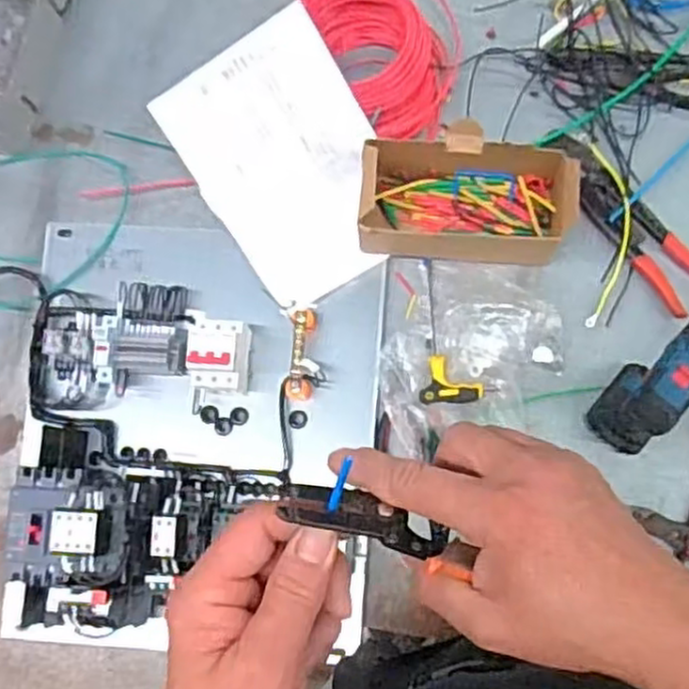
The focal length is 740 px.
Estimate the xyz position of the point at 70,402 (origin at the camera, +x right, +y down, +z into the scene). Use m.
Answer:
(-0.317, 0.074, 0.897)

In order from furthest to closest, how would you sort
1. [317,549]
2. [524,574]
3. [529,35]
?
[529,35] → [317,549] → [524,574]

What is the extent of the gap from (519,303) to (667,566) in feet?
1.87

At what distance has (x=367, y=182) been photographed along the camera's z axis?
84.0 centimetres

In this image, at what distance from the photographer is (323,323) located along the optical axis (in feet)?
2.96

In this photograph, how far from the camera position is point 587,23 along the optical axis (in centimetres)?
91.8

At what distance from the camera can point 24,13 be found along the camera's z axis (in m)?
1.01

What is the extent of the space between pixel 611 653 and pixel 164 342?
678 millimetres

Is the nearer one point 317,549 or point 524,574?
point 524,574

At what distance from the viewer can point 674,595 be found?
29.3 cm

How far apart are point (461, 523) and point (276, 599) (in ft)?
0.28

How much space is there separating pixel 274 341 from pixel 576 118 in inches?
17.73

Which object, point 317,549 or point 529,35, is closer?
point 317,549

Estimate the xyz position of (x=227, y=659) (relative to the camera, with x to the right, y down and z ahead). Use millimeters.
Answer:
(-48, 131, 297)

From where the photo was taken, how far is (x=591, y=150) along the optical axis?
0.91m

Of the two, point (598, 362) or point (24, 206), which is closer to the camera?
point (598, 362)

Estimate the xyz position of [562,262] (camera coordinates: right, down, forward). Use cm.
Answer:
(26.0, -9.2, 88.0)

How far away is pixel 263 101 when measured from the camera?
0.90m

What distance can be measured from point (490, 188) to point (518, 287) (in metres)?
0.12

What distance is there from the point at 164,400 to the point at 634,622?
0.71 metres

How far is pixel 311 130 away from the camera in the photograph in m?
0.92

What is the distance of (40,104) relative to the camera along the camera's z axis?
1.02 metres

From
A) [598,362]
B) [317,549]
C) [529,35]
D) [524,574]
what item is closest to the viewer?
[524,574]
